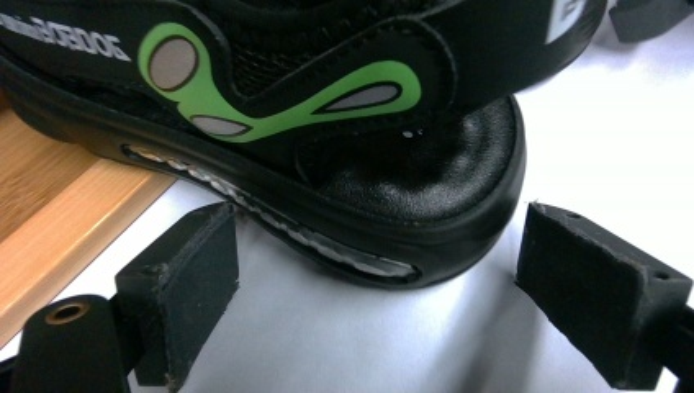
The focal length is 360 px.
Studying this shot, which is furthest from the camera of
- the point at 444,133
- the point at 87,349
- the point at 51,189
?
the point at 51,189

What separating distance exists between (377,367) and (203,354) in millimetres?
48

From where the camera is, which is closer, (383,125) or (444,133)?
(383,125)

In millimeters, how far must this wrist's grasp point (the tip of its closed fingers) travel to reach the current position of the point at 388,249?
25

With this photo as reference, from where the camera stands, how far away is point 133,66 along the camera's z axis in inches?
3.13

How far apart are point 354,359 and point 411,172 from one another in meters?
0.053

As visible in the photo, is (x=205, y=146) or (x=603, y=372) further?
(x=205, y=146)

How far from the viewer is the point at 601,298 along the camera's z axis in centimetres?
6.6

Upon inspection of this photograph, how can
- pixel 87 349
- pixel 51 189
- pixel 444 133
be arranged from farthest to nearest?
1. pixel 51 189
2. pixel 444 133
3. pixel 87 349

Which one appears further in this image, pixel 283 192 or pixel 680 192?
pixel 680 192

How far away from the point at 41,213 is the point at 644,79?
0.215 metres

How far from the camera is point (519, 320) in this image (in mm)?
98

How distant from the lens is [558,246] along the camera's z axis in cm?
7.5

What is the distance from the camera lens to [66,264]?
10.5cm

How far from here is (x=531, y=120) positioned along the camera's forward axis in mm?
127

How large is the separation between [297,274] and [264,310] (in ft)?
0.045

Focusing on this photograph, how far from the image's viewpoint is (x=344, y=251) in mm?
95

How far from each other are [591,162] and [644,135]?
0.023 metres

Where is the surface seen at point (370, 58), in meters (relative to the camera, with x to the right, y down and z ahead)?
(0.004, -0.024, 0.061)

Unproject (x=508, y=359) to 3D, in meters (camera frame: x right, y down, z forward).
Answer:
(0.043, 0.043, 0.094)

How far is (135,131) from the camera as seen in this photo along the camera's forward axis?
0.309 ft

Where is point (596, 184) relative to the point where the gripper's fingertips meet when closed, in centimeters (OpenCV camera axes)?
(7.1, -1.2, 0.1)

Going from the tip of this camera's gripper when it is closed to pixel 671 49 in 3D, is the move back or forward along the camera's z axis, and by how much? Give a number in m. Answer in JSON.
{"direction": "forward", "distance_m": 0.025}

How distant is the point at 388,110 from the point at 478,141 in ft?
0.126

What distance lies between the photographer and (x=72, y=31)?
7.7 centimetres

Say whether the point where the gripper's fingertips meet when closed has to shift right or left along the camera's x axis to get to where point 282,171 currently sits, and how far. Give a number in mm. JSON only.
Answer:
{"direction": "left", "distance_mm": 26}

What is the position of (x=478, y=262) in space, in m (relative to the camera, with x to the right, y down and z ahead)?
(0.039, 0.020, 0.106)
